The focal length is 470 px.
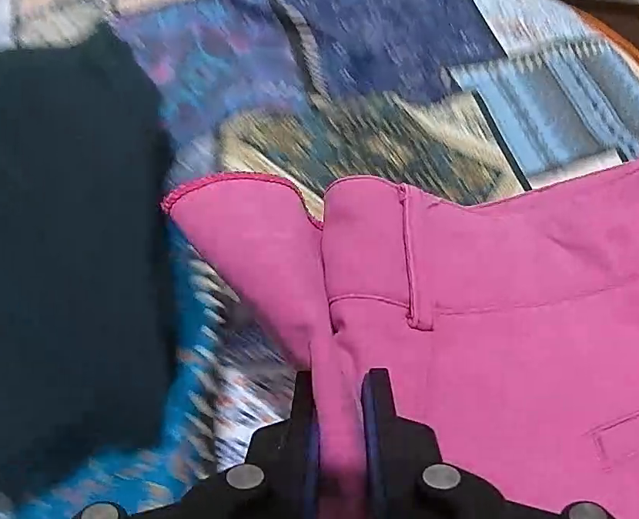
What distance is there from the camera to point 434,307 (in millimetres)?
138

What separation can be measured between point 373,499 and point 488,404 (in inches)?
2.41

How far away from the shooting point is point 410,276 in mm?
139

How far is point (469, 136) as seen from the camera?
0.374 meters

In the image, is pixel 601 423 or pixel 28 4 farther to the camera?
pixel 28 4

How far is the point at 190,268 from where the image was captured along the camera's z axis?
8.98 inches

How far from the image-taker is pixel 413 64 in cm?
42.6

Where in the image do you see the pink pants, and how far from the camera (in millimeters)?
(557, 341), 139 millimeters

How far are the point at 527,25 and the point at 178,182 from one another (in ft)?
1.243

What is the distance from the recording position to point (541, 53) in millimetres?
398

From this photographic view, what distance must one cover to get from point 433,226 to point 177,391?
12.4 centimetres

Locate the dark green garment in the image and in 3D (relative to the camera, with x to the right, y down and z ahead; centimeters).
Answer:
(26, 264), at (-15.9, 0.2, 22.2)

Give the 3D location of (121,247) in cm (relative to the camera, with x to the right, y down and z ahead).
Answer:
(-9.6, -0.6, 21.7)

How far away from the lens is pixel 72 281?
211 millimetres

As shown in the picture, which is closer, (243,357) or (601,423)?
(601,423)

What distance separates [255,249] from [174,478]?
0.105 m

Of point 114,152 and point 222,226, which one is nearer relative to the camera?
point 222,226

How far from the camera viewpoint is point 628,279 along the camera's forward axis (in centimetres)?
15.3

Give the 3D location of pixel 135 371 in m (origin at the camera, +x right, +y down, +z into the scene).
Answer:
(-0.080, 0.048, 0.189)
